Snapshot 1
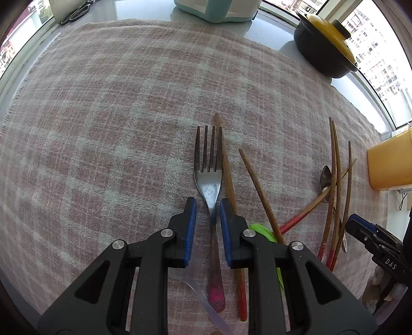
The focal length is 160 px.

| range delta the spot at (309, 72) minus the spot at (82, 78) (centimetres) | 8.0 |
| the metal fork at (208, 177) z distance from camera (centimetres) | 13.1 |
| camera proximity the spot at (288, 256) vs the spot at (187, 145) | spot at (288, 256) |
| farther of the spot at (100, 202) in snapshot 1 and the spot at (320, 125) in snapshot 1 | spot at (320, 125) in snapshot 1 |
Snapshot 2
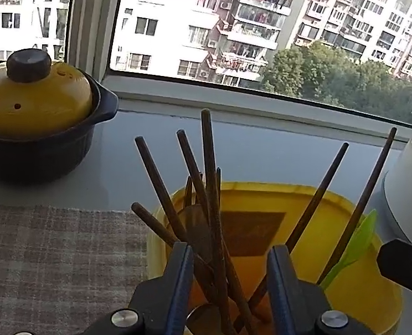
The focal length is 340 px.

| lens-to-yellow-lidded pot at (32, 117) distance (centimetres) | 28.7 |
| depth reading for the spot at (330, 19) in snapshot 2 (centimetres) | 50.6 |
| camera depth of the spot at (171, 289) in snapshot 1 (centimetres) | 10.3 |
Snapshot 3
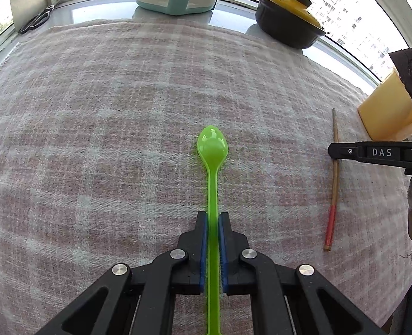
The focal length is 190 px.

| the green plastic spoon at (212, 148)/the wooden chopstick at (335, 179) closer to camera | green plastic spoon |
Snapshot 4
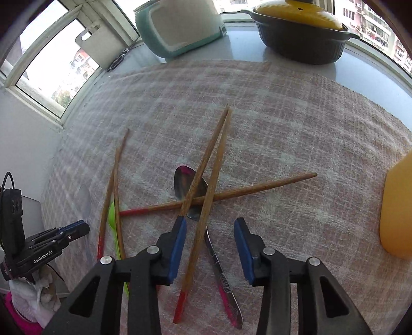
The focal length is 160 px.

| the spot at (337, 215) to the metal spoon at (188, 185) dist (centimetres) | 13.8 |
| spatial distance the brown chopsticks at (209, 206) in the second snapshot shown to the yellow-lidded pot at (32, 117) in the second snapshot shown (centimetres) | 21.0 |
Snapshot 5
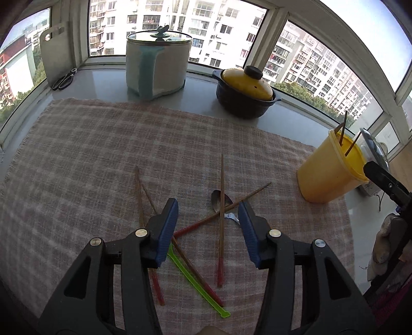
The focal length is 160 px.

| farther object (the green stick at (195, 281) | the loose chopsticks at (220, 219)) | loose chopsticks |
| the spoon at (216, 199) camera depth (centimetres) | 24.3 |
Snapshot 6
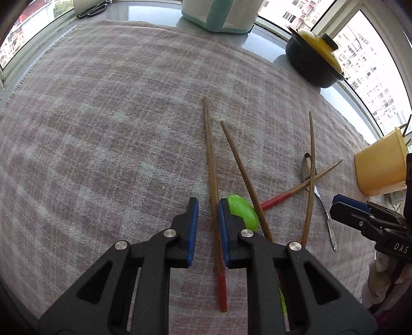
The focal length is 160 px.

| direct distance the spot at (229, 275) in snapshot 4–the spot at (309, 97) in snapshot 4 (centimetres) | 20.6 |
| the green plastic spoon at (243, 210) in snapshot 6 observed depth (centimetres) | 12.9 |
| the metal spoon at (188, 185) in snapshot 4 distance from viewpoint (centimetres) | 14.1 |
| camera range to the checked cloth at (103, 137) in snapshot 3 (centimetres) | 13.2 |
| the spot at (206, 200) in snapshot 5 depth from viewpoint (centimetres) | 24.9 |
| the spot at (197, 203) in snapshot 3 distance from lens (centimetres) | 12.9 |
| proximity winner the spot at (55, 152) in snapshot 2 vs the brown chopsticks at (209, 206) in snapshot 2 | brown chopsticks at (209, 206) in snapshot 2 |
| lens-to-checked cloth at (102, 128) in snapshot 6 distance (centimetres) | 12.5 |
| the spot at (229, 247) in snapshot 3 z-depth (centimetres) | 8.1 |
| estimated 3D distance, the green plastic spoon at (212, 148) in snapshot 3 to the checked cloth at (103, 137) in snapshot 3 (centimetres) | 8.8 |
